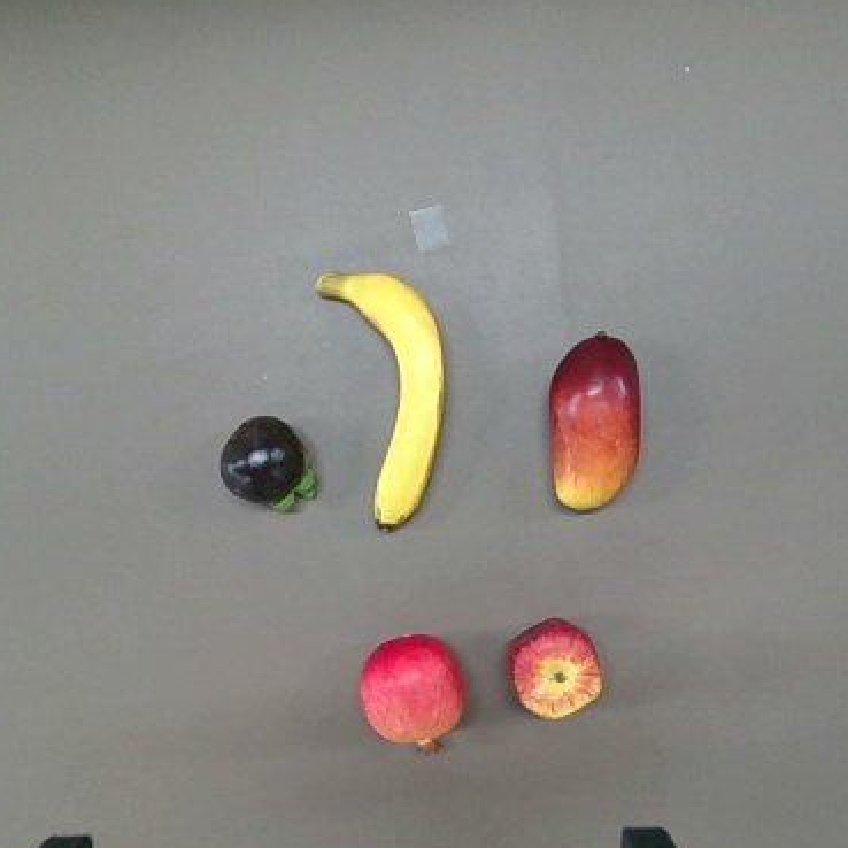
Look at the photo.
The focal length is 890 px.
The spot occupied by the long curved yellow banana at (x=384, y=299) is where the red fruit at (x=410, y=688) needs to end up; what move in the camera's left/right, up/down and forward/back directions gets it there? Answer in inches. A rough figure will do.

left: 1, then up: 11, then forward: 1

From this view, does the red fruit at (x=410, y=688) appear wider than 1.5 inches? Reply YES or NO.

YES.

